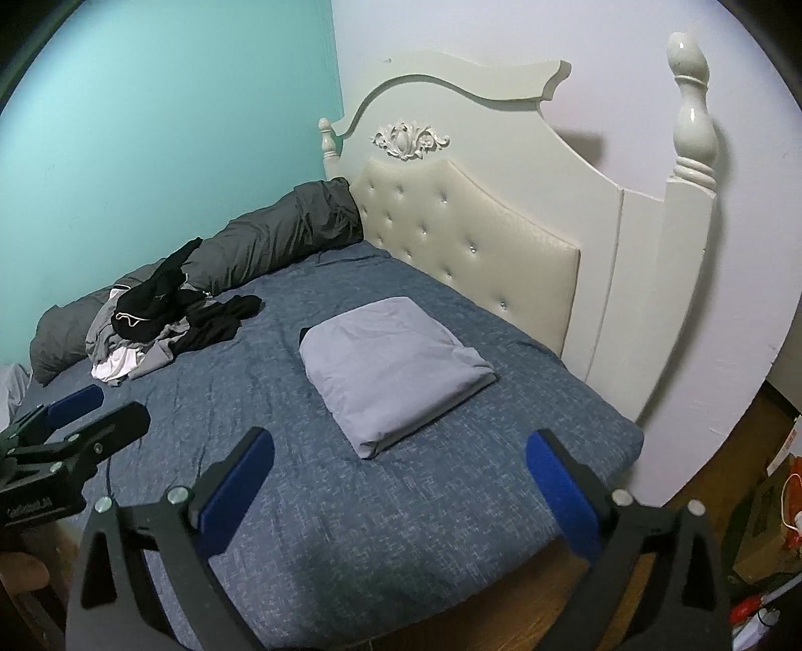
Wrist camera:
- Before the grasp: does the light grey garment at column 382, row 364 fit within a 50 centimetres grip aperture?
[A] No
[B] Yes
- [B] Yes
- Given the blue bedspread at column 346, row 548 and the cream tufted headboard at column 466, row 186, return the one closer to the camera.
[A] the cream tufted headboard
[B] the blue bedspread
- [B] the blue bedspread
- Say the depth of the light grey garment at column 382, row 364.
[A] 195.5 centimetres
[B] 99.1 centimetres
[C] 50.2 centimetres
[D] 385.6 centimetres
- [C] 50.2 centimetres
